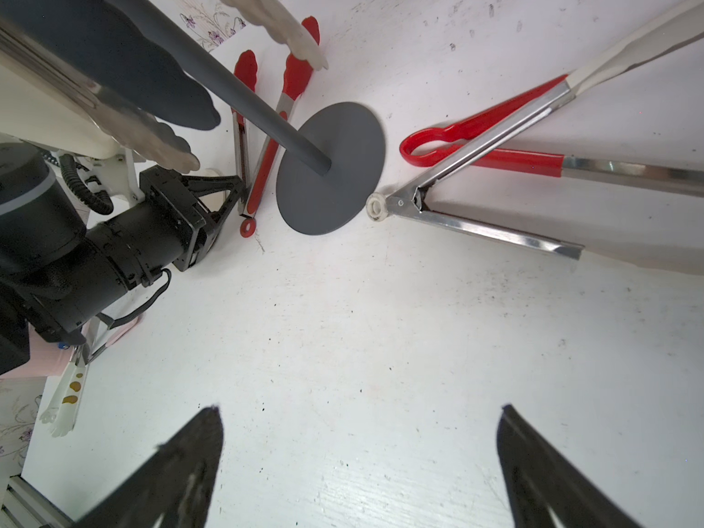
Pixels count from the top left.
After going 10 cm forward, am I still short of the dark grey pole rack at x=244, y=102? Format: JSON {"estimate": true}
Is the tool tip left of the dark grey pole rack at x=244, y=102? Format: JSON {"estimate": false}
